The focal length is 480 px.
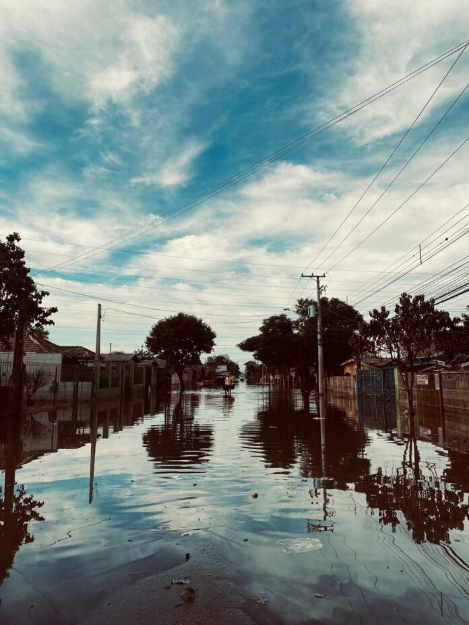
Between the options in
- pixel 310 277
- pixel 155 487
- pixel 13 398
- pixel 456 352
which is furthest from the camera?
pixel 310 277

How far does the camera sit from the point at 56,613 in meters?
3.70

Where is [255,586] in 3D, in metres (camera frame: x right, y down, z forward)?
(0.18, 2.37, 4.15)

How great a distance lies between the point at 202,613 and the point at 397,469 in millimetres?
7247

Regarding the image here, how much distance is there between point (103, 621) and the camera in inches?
140

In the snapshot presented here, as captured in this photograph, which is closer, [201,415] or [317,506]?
[317,506]

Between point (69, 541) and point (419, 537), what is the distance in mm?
3977

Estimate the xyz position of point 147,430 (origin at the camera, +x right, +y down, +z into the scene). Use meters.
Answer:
(-3.04, 4.12, 16.72)

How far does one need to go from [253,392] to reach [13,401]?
35648 mm

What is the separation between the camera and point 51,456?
11.4m

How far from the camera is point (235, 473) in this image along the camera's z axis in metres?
9.28

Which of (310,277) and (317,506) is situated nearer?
(317,506)

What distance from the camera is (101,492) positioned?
25.3 feet

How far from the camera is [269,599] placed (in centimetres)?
389

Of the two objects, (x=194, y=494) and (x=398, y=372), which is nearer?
(x=194, y=494)

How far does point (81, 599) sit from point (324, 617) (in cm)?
195

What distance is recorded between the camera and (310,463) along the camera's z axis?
34.2 feet

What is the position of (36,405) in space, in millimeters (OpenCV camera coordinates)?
(-10903, 5145, 26438)

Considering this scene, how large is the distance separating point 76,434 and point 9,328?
9.00m

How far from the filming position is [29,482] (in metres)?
8.52

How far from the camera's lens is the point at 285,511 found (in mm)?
6539

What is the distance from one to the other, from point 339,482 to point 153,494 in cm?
323

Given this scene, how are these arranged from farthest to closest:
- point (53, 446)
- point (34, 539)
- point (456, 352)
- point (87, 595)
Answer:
point (456, 352) > point (53, 446) > point (34, 539) > point (87, 595)
